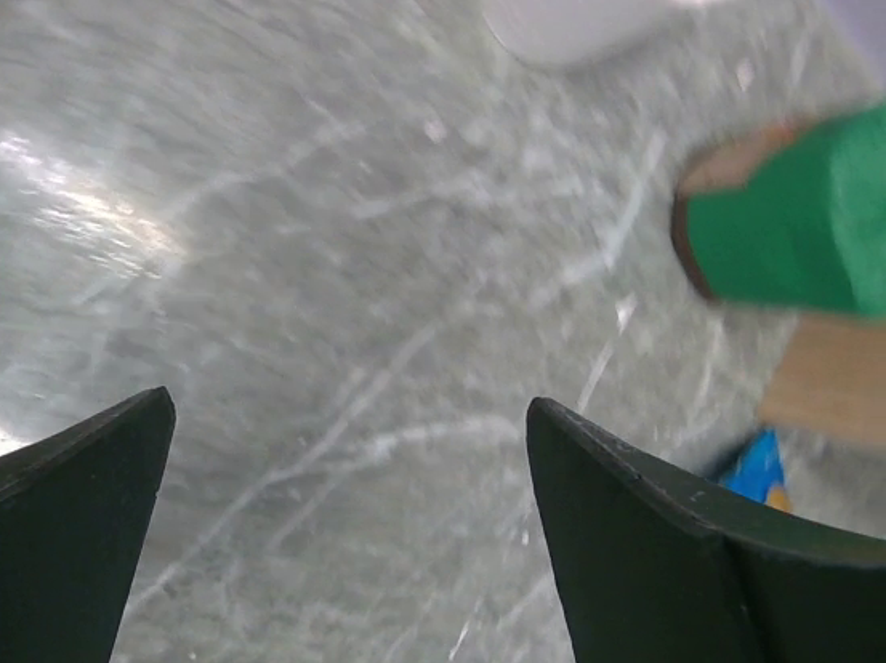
Prompt: Starting at the green-wrapped paper towel roll seen at x=781, y=218 in the picture, which direction, right or left, leads horizontally to the white roll seen at x=567, y=5? Return JSON.
Response: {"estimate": "left"}

Prompt: Sliding the white roll seen at x=567, y=5 toward the green-wrapped paper towel roll seen at x=781, y=218? Push it right or left, as the camera sees it? Return JSON.
Response: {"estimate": "right"}

Prompt: Once the picture is rotated 180 degrees, which would have the smaller top-origin y pixel value, the green-wrapped paper towel roll seen at x=781, y=218 or the white roll seen at x=567, y=5? Return JSON.
Response: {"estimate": "the green-wrapped paper towel roll"}

